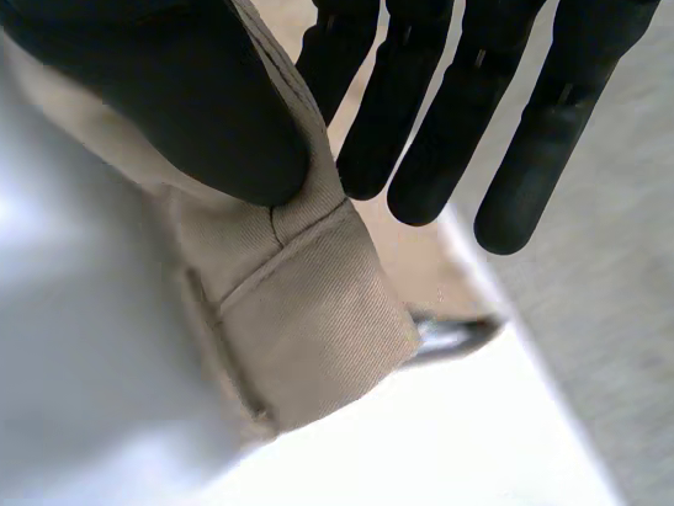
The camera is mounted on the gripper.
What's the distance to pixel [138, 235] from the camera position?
about 20.4 centimeters
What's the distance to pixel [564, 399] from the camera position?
about 55.2 centimeters
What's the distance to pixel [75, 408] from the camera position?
about 15.5 centimeters
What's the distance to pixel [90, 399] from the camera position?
about 15.9 centimeters
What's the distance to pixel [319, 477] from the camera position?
about 21.5 centimeters
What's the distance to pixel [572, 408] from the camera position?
about 54.9 centimeters
